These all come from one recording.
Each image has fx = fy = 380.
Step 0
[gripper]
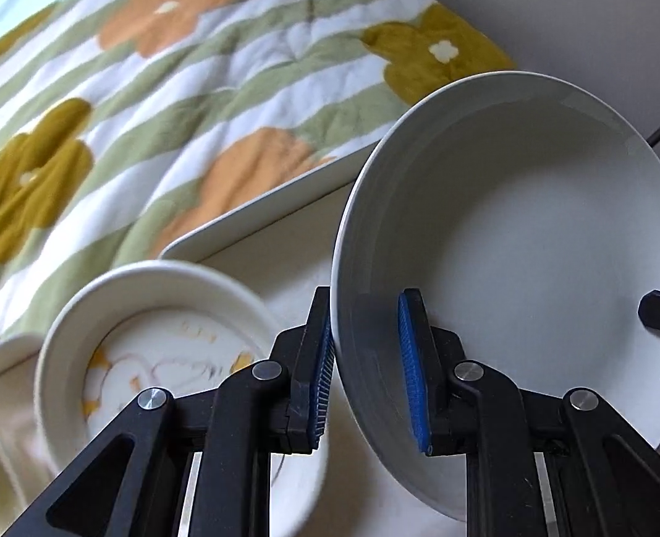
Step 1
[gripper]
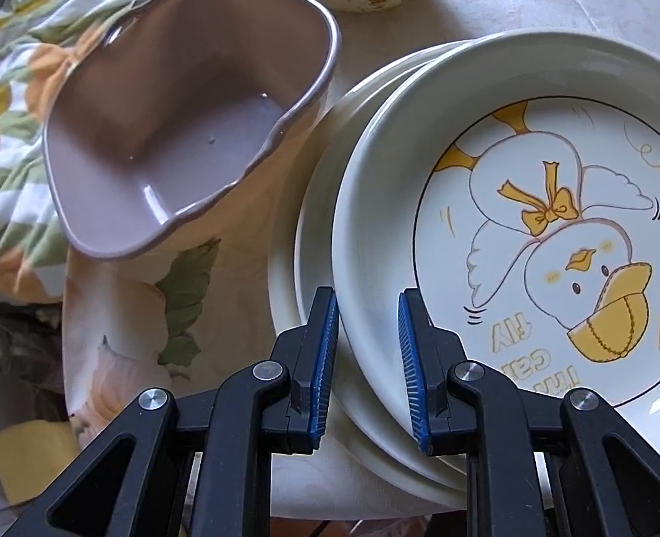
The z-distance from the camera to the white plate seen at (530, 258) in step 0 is 13.5cm.
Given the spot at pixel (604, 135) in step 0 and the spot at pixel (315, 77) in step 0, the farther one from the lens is the spot at pixel (315, 77) in step 0.
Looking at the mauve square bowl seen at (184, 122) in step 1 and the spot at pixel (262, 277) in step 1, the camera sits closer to the spot at pixel (262, 277) in step 1.
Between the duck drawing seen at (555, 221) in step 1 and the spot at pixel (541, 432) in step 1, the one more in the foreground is the spot at pixel (541, 432) in step 1.
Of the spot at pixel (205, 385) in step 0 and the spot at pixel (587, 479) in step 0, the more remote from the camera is the spot at pixel (205, 385) in step 0.
